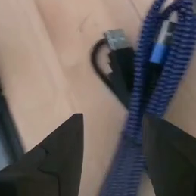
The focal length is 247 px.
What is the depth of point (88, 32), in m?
0.161
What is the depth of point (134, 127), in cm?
12.5
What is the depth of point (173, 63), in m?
0.113
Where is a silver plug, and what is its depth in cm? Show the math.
Pixel: (114, 39)
Edge pixels: (107, 42), (126, 35)
Apparent size = sqrt((126 - 107)^2 + (42 - 35)^2) = 20 px
True size: about 1.2 cm
Distance from the camera = focal length * true size / apparent size = 247 * 1.2 / 20 = 14.8 cm
